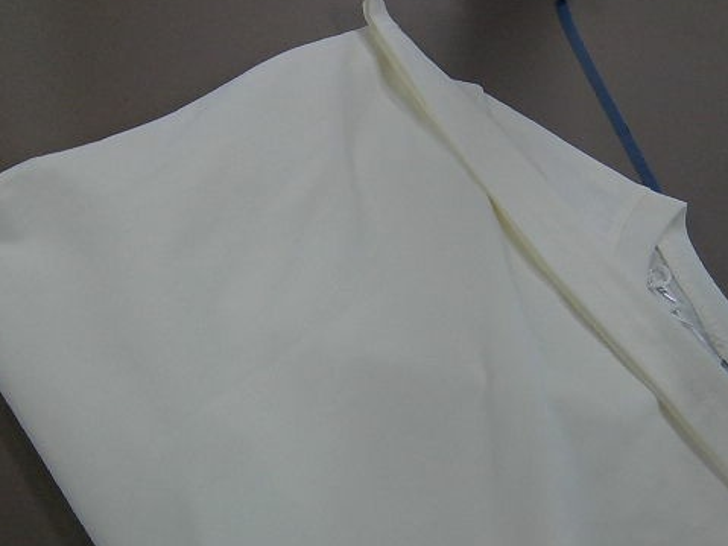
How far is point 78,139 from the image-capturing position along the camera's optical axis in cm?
33.1

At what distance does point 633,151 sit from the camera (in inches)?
16.52

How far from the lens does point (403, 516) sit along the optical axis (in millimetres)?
281

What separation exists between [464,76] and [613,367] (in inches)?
7.38

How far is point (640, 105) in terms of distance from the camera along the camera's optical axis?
1.447 feet

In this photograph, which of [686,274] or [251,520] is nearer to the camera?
[251,520]

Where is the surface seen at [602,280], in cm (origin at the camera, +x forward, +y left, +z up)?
(35.9, -12.0, -0.4)

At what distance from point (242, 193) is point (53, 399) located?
126 millimetres

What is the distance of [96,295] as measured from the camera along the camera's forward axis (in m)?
0.295

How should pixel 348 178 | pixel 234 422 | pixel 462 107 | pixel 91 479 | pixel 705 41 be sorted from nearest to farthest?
1. pixel 91 479
2. pixel 234 422
3. pixel 348 178
4. pixel 462 107
5. pixel 705 41

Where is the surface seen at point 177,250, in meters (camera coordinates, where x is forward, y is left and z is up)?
(0.315, 0.083, 0.010)

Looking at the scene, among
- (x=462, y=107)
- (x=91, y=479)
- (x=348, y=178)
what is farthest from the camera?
(x=462, y=107)

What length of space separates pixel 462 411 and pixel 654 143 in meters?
0.224

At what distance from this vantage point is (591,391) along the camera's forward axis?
32.3 centimetres

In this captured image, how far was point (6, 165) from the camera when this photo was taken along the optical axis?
31.6cm

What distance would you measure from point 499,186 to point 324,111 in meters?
0.100

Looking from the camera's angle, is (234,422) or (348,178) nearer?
(234,422)

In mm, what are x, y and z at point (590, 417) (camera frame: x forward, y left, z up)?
(316, -102, -65)

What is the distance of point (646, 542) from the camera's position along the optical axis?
295mm

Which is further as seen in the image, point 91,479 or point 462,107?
point 462,107

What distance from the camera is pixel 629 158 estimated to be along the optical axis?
0.416 metres

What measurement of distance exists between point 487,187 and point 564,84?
0.105 meters

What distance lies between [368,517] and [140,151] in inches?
7.75
